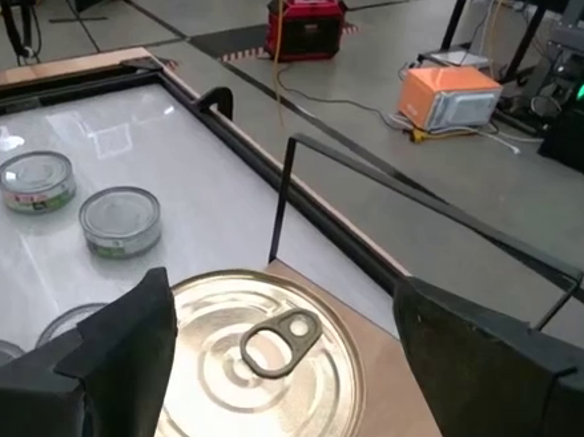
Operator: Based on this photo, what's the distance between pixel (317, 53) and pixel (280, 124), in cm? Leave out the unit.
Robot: 97.5
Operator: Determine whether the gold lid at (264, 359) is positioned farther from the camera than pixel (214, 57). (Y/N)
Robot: N
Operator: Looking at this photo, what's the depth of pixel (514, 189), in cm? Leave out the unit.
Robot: 215.7
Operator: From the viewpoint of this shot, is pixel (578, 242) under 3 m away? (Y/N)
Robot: Y
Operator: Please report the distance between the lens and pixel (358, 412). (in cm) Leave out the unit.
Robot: 13.9
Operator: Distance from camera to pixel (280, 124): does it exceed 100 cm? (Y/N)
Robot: Y
